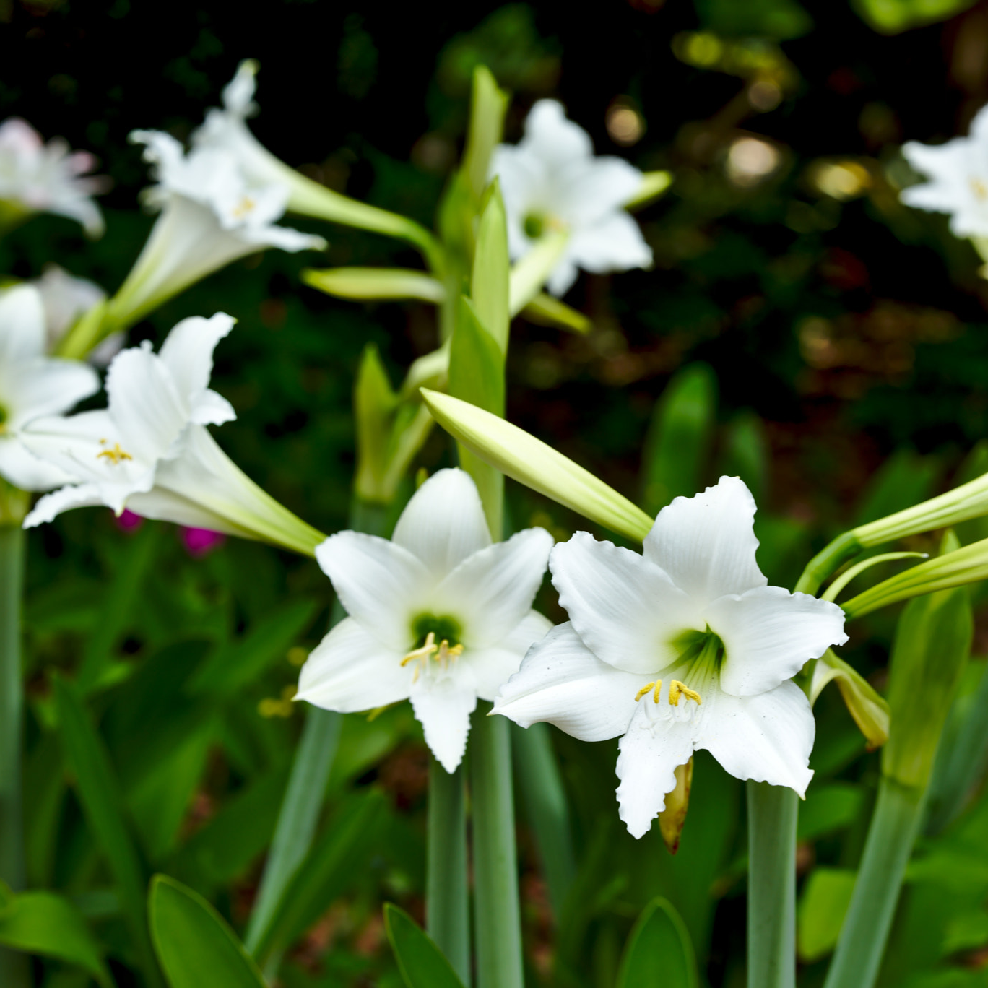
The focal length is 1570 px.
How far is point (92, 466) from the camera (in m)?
0.53
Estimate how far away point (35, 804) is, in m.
0.74
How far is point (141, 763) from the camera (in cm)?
76.5
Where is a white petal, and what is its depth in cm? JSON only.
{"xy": [622, 604], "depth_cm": 45.0}
